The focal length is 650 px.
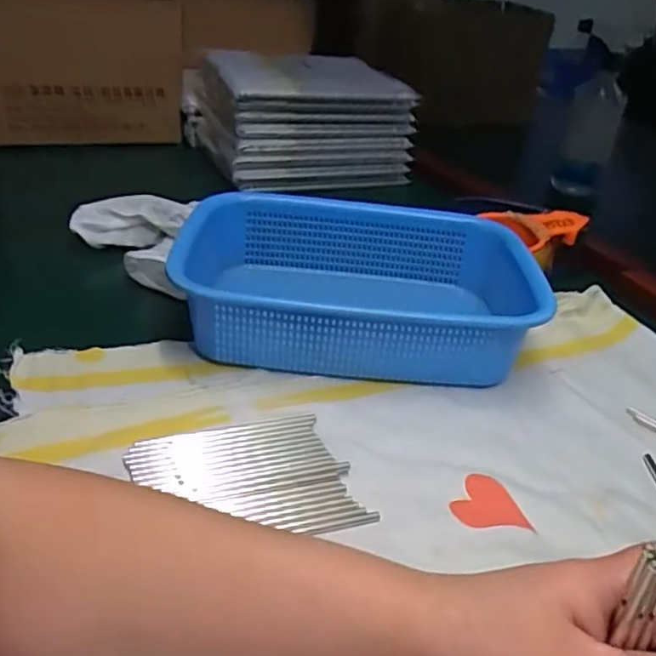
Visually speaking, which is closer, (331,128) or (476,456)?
(476,456)

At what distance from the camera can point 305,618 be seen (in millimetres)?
259

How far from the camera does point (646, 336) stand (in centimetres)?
56.7

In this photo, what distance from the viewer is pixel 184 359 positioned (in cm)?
49.6

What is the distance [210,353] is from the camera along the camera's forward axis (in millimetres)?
494

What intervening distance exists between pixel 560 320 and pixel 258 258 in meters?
0.288

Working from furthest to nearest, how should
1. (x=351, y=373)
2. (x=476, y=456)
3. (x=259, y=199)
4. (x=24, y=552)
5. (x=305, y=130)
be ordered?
(x=305, y=130) → (x=259, y=199) → (x=351, y=373) → (x=476, y=456) → (x=24, y=552)

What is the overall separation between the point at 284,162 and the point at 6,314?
14.56 inches

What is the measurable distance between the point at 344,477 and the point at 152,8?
28.91 inches

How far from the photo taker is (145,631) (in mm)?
262

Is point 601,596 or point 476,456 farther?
point 476,456

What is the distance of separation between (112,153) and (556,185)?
0.626m

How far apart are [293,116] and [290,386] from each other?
443 millimetres

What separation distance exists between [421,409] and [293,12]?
89.8cm

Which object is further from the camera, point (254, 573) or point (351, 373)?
point (351, 373)

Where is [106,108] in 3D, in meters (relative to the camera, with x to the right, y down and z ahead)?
(-0.302, -0.300, 0.888)

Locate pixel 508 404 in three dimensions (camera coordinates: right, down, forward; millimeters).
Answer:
(133, 57, 480)

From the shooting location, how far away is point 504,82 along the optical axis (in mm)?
1021

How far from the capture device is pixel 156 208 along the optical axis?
0.641 metres

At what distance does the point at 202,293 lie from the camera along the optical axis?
44.5cm

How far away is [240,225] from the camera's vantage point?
61.0cm

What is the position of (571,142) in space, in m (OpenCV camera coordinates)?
(0.354, -0.270, 0.944)

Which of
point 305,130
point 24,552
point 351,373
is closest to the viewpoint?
point 24,552
